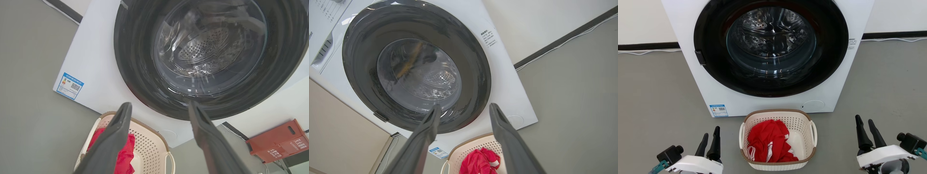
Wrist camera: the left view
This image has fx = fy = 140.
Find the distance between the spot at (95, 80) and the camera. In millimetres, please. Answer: about 523 millimetres
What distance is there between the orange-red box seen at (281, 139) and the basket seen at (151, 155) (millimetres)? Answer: about 2051 millimetres
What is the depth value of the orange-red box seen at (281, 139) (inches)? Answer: about 66.6 inches
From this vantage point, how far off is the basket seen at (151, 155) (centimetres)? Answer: about 58.4 centimetres
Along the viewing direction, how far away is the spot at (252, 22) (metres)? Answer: about 0.357 metres
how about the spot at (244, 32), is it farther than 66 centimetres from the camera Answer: no
